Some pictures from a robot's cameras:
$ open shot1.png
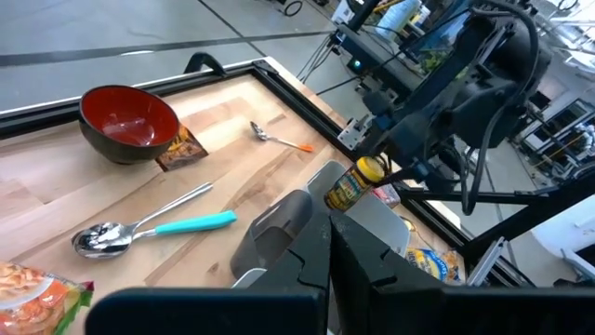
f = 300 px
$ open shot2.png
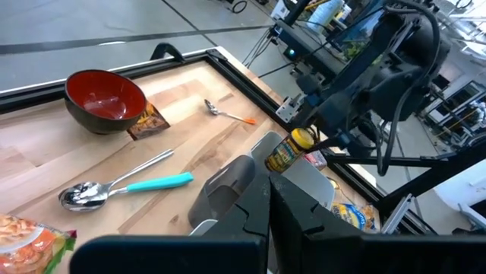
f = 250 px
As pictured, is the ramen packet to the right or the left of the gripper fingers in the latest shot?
Left.
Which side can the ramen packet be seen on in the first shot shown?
Left.
